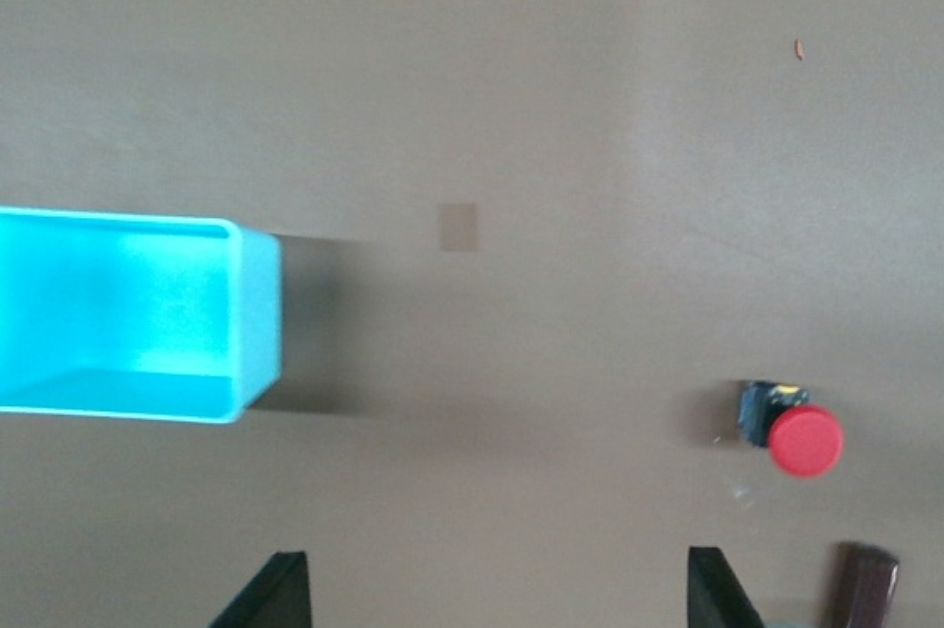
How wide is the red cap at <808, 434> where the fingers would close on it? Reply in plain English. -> The breadth of the red cap at <808, 434> is about 0.038 m.
